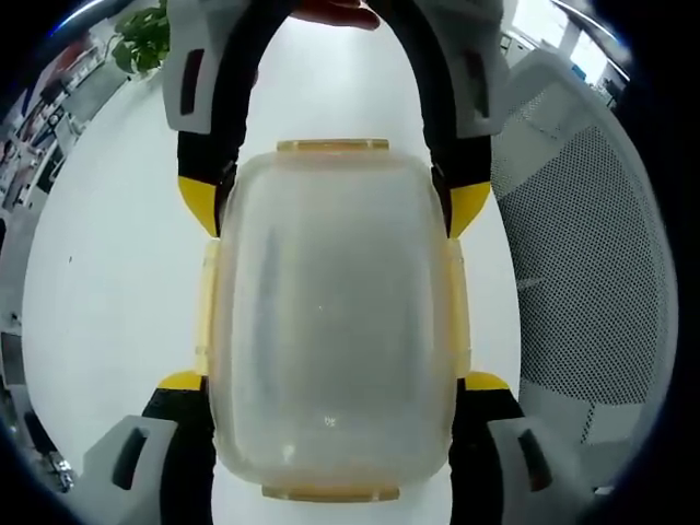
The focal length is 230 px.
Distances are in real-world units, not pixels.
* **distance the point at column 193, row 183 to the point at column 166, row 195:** 0.181 m.
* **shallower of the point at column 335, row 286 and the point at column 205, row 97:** The point at column 205, row 97.
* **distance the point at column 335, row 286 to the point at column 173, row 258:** 0.159 m.
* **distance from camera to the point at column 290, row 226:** 0.147 m.
